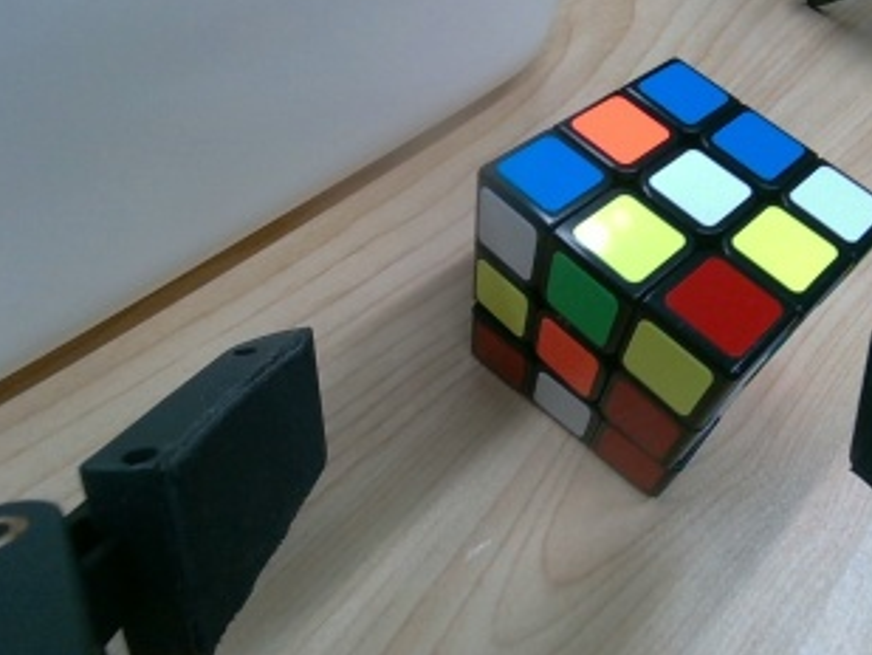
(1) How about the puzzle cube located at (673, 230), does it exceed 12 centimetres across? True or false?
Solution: False.
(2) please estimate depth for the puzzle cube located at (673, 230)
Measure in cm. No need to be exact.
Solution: Around 10 centimetres.
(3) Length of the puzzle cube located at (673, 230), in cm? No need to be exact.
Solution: Around 8 centimetres.
